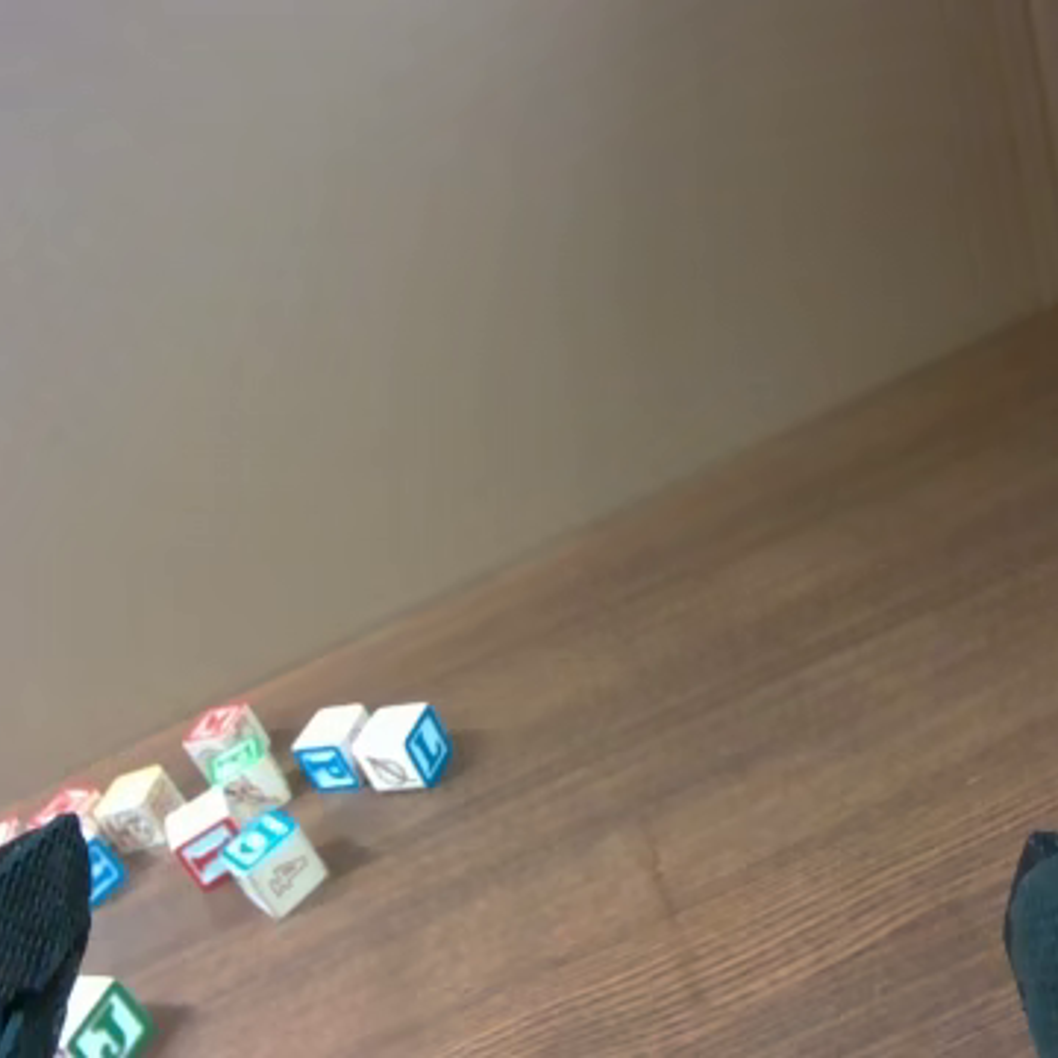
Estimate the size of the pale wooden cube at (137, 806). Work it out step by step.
True size: about 4.3 cm
Edge pixels: (117, 778), (163, 842)
Apparent size = sqrt((163 - 117)^2 + (842 - 778)^2) = 79 px
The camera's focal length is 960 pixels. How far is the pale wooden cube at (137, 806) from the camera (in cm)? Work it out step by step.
Depth = focal length * true size / apparent size = 960 * 4.3 / 79 = 52.3 cm
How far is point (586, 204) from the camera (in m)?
0.589
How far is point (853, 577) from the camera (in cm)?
47.5
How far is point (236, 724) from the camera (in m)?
0.534
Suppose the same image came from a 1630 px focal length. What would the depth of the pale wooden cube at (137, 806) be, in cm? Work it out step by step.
Depth = focal length * true size / apparent size = 1630 * 4.3 / 79 = 88.7 cm
